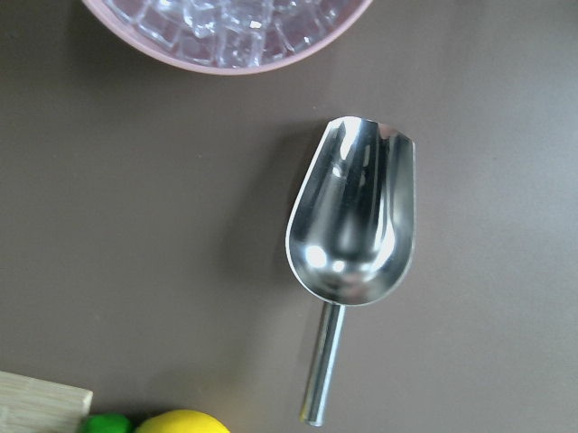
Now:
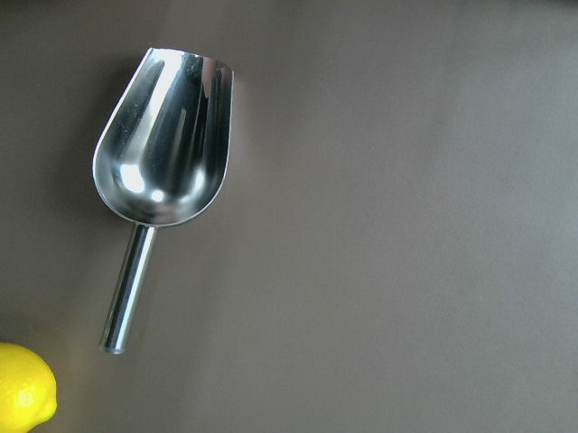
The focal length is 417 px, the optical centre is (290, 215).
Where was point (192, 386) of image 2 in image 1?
out of view
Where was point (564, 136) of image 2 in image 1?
out of view
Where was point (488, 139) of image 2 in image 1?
out of view
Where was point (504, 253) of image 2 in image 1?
out of view
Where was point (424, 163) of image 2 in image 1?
out of view
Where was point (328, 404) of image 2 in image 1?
out of view
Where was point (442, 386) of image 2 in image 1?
out of view
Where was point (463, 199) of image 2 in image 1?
out of view
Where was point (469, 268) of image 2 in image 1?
out of view
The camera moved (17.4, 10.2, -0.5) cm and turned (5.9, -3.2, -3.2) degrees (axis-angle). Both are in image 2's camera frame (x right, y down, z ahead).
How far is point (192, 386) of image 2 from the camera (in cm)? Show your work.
Same point in image 1: out of view, so can't triangulate
Depth ≈ 35.2 cm
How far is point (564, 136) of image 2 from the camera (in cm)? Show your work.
Same point in image 1: out of view, so can't triangulate
Depth ≈ 34.8 cm
